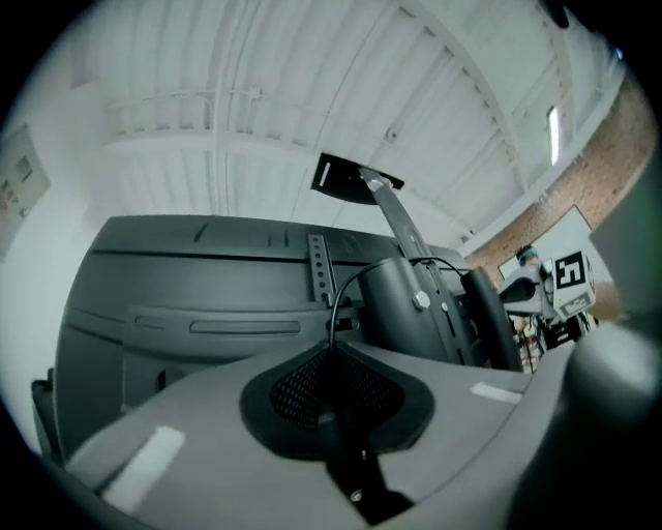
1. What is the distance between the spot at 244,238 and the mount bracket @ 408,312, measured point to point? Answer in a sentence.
The actual distance between the spot at 244,238 and the mount bracket @ 408,312 is close to 26 centimeters.
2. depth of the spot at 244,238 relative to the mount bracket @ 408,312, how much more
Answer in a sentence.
Behind the mount bracket @ 408,312, at a greater camera distance, sits the spot at 244,238, by 15 centimeters.
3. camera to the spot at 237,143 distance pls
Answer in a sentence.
From where the picture was taken, the spot at 237,143 is about 89 centimeters away.
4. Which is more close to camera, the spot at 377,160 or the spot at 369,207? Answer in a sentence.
Of the spot at 377,160 and the spot at 369,207, the lower depth value goes to the spot at 377,160.
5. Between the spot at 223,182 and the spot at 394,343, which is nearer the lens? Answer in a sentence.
Between the spot at 394,343 and the spot at 223,182, the lens is nearest to the spot at 394,343.
